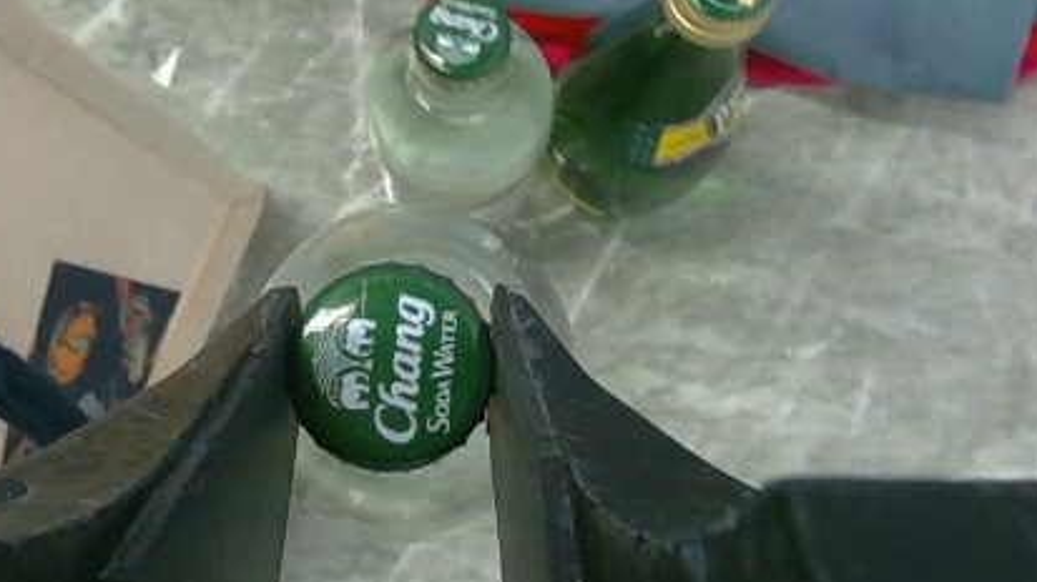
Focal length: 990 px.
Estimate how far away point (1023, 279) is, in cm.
42.1
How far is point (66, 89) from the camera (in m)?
0.26
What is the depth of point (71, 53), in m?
0.24
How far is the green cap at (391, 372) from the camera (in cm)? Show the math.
Physical size ≈ 2.8 cm
Edge pixels: (391, 264), (391, 470)
Size in pixels = 470 - 264 = 206 px
Distance = focal length × physical size / size in pixels = 990 × 2.8 / 206 = 13.5 cm
